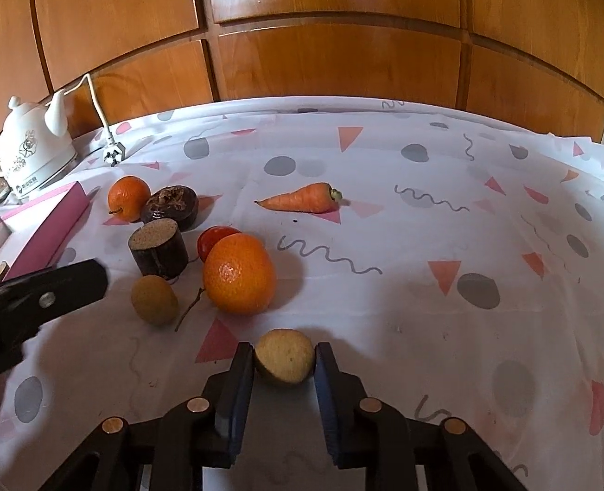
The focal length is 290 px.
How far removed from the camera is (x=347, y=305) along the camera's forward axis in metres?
0.144

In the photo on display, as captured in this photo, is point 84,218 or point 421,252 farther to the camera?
point 84,218

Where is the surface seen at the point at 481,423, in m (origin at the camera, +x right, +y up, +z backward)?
(0.082, -0.075, -0.089)

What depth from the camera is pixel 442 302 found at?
0.142m

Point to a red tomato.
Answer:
(215, 239)

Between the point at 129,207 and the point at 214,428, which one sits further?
the point at 129,207

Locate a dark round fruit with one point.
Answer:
(171,206)

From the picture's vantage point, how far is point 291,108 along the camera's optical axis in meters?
0.385

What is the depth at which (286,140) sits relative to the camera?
27.7 cm

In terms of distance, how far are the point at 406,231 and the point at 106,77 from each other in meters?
0.539

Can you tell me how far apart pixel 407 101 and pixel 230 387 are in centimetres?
43.8

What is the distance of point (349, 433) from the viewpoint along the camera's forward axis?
0.065 m

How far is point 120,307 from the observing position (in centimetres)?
14.4

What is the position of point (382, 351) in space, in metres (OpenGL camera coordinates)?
(0.038, -0.048, -0.123)

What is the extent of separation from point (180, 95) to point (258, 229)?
0.354 m

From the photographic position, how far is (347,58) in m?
0.346

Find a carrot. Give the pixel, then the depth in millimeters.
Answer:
(301, 198), 204 millimeters

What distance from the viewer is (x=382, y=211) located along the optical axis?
0.209 meters

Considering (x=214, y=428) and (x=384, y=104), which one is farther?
(x=384, y=104)

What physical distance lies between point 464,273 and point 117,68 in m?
0.568

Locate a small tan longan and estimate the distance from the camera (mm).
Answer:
(285, 355), 103 mm
